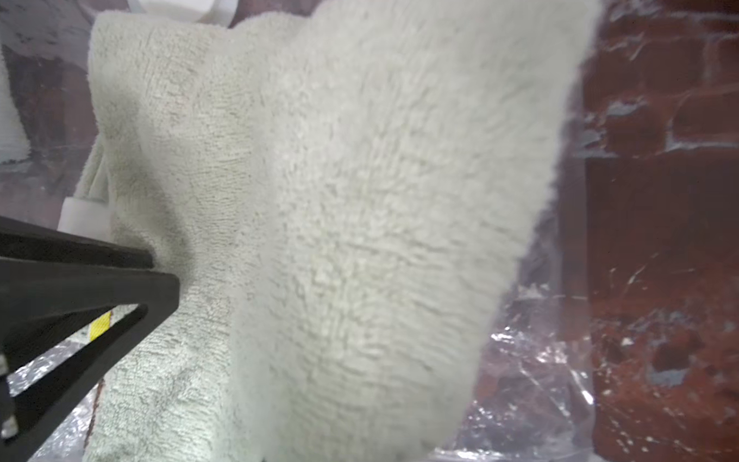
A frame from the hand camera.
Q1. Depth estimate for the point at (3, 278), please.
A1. The depth at the point at (3, 278) is 7.7 cm.

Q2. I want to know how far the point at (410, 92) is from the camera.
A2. The point at (410, 92) sits 7.1 cm from the camera.

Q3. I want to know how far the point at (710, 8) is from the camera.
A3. The z-distance from the camera to the point at (710, 8) is 20.1 cm.

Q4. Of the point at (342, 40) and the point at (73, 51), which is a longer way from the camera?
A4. Checking the point at (342, 40) against the point at (73, 51), the farther from the camera turns out to be the point at (73, 51).

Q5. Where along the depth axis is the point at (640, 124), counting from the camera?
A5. Looking through the camera, the point at (640, 124) is about 19.9 cm away.

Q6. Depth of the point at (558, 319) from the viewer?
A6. The depth at the point at (558, 319) is 19.8 cm.

